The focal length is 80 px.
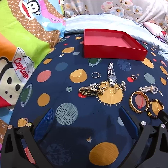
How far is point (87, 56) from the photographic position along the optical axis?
0.250m

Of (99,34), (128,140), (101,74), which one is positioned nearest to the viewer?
(128,140)

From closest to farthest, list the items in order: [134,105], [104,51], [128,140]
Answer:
[128,140]
[134,105]
[104,51]

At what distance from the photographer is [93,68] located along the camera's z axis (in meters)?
0.227

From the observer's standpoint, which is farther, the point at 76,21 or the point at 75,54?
the point at 76,21

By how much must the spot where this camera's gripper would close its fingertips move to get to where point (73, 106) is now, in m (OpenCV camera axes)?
(-0.025, 0.012, 0.029)

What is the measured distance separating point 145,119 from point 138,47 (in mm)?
289

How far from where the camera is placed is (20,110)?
0.493ft

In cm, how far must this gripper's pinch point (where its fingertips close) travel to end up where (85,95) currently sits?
4.5

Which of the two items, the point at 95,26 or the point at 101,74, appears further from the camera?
the point at 95,26

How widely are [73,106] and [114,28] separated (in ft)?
1.789

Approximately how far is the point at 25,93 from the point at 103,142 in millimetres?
230

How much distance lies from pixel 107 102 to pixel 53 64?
0.205m

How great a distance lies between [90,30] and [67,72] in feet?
1.028

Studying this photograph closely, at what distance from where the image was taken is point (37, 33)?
0.916 ft

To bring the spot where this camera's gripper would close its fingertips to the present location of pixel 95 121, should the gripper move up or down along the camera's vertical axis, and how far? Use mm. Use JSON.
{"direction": "down", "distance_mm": 37}

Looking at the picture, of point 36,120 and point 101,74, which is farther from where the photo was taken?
point 101,74

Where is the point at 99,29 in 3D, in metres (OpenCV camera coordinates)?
(0.082, -0.305, 0.359)

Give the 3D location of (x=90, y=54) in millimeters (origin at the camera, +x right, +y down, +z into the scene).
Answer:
(22, -97, 244)

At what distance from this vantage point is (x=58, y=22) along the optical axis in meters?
0.427

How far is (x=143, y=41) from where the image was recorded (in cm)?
38.3

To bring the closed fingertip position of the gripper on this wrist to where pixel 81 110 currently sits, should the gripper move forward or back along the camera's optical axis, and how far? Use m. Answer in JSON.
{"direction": "forward", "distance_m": 0.023}

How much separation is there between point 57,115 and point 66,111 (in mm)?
22

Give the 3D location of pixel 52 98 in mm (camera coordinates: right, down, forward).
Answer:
(-74, 33, 173)

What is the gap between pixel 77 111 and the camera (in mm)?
153

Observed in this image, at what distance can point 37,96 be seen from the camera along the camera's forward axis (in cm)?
17.6

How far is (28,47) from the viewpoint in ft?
0.678
